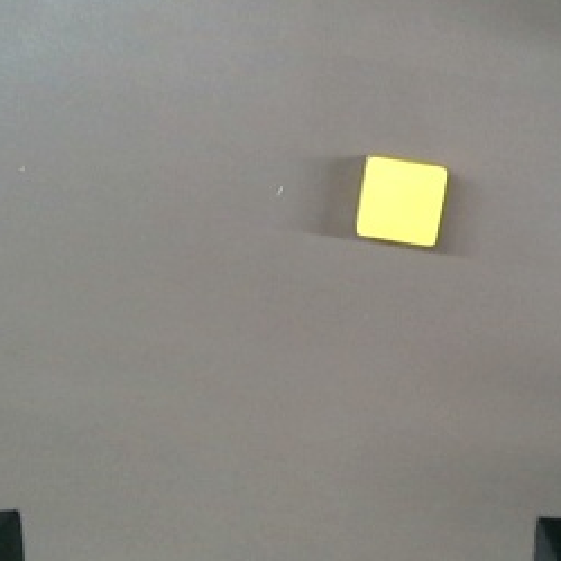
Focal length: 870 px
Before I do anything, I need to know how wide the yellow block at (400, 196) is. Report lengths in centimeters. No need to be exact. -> approx. 5 cm
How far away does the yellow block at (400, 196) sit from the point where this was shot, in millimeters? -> approx. 537 mm
